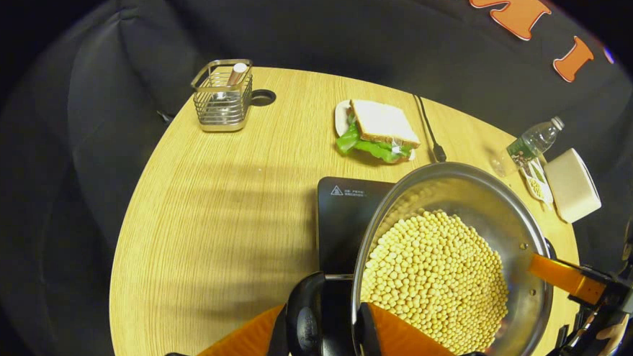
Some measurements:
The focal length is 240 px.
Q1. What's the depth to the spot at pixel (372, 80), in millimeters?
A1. 475 millimeters

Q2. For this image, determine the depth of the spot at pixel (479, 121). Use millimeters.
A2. 504 millimeters

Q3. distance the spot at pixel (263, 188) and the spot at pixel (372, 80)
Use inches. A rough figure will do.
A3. 15 inches

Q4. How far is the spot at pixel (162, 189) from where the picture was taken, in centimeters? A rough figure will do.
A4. 27 centimeters

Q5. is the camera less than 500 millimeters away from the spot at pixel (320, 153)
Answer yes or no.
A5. yes

